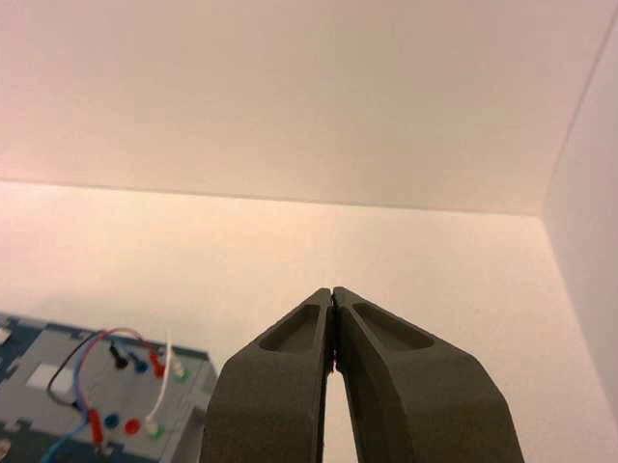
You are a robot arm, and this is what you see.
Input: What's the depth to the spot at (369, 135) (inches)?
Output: about 25.0 in
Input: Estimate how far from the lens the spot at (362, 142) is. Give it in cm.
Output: about 64.4 cm
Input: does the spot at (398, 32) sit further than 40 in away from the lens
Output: no
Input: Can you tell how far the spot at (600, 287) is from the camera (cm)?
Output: about 49.7 cm
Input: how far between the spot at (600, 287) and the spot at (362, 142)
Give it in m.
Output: about 0.373 m
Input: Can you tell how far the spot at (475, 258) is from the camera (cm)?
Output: about 61.7 cm
